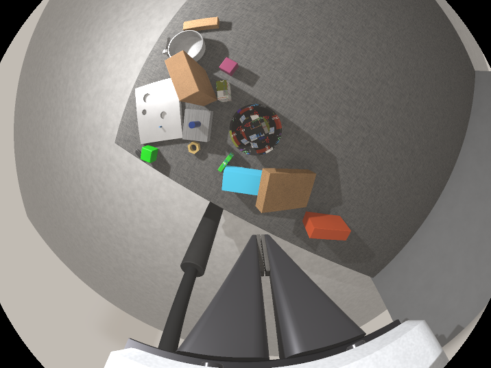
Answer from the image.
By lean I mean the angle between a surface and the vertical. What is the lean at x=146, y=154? 90 deg
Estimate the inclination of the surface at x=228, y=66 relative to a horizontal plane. 0 deg
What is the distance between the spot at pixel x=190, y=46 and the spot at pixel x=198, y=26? 5cm
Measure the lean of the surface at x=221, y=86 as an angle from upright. 90 deg
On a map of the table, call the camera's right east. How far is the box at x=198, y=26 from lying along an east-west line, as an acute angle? 1 deg
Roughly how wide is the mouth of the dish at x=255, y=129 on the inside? 10cm
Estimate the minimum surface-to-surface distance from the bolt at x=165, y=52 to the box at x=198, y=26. 4cm
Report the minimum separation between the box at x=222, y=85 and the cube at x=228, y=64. 2cm
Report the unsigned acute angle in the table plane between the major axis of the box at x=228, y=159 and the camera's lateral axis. 52 deg
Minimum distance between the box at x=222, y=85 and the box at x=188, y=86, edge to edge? 1cm
